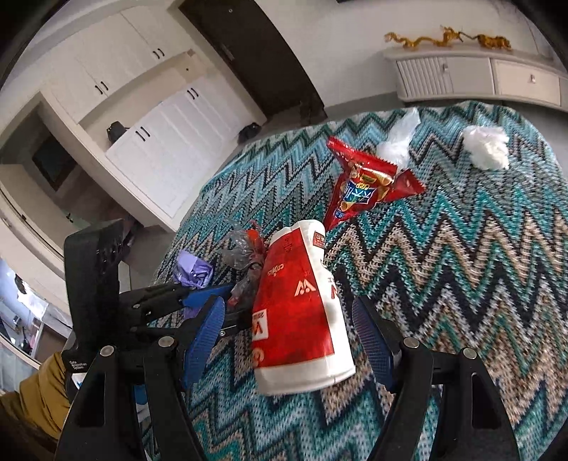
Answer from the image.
Distance of the wrapper at x=245, y=262 from the lens? -> 20.5cm
Determine whether the spot at pixel x=271, y=193 is positioned farther from the camera than the squashed red-and-white paper cup at x=298, y=319. Yes or no? -> yes
Guess how far the spot at pixel x=141, y=282 is from the lens. -> 167.6cm
Identify the one closer to the camera: the spot at pixel x=203, y=412 or the spot at pixel x=402, y=99. -> the spot at pixel x=203, y=412
Report the depth value at the spot at pixel x=250, y=139. -> 214.9cm
Is the spot at pixel x=366, y=150 at less than 60cm from the camera? Yes or no? -> yes
